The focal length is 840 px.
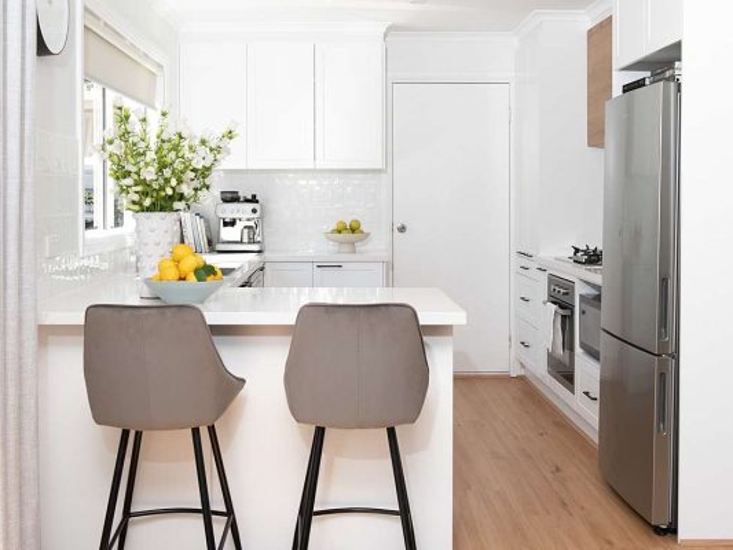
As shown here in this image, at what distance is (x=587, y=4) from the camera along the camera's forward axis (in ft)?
18.0

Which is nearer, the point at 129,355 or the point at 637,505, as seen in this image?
the point at 129,355

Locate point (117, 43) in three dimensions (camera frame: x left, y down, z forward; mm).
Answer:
(1228, -1144, 4148)

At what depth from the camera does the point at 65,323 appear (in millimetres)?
2750

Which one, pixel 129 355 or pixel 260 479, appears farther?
pixel 260 479

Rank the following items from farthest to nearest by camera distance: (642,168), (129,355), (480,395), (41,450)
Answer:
(480,395), (642,168), (41,450), (129,355)

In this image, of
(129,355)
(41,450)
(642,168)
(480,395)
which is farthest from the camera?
(480,395)

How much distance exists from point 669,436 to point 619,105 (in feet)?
4.62

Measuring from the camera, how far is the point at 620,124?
3.60 m

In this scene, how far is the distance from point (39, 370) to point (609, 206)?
245cm

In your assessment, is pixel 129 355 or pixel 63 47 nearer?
pixel 129 355

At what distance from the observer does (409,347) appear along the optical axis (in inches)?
96.1

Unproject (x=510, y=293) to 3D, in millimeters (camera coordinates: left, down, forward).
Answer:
(-1114, 143, 6462)

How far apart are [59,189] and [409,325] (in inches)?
60.7

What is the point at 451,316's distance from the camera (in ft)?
8.83

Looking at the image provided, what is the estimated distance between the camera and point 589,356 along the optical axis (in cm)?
459

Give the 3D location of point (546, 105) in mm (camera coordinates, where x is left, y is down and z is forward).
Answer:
(-1243, -1172, 5782)

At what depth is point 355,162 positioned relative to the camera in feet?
19.7

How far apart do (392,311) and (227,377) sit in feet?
1.80

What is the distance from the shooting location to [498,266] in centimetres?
647

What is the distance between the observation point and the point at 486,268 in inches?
254

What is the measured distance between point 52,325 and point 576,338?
2955 mm

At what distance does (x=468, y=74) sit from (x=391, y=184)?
102 cm
